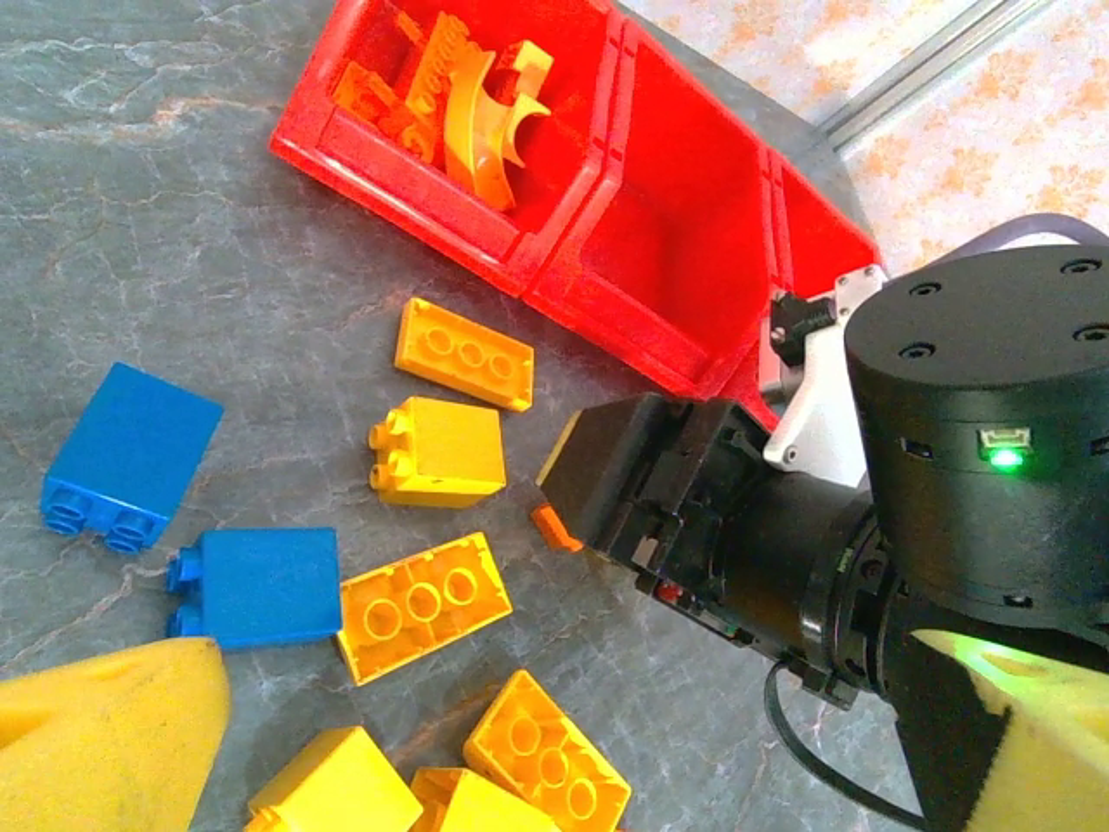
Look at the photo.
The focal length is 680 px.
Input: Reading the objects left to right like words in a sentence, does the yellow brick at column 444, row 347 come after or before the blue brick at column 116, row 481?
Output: after
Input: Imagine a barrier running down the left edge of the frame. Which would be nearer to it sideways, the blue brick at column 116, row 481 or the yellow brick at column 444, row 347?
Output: the blue brick
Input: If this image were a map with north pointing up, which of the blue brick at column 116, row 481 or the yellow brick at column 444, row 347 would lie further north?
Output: the yellow brick
